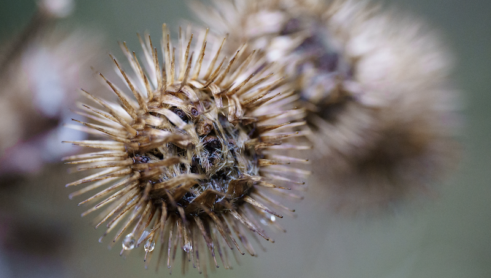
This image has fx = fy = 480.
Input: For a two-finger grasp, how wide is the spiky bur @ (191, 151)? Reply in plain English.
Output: 2.5 cm, roughly.
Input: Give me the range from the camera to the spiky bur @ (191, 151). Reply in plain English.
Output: 4.7 cm from the camera.
